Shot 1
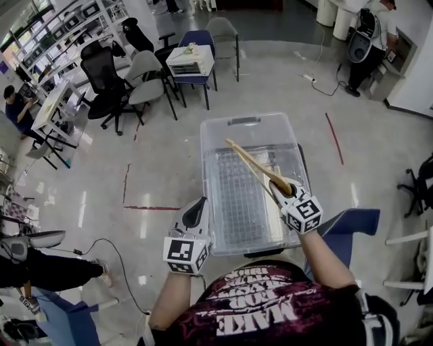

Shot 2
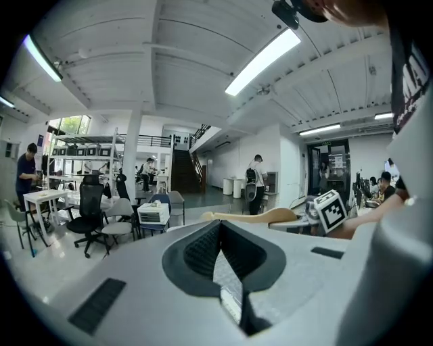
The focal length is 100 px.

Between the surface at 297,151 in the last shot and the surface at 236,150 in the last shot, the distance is 2.41 m.
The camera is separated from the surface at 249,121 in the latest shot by 2.89 m.
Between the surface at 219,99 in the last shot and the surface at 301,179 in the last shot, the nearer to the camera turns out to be the surface at 219,99 in the last shot.
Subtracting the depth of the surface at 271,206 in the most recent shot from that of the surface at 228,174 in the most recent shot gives 2.13 m.
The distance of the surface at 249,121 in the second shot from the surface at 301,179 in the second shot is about 3.00 m.
